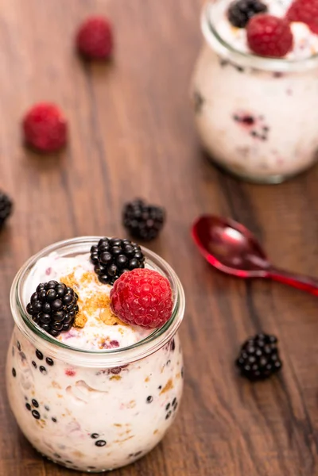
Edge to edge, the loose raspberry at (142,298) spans 2cm.
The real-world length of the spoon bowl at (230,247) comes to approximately 4cm.
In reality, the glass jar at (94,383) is 7cm wide.
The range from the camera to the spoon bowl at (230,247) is 60cm.
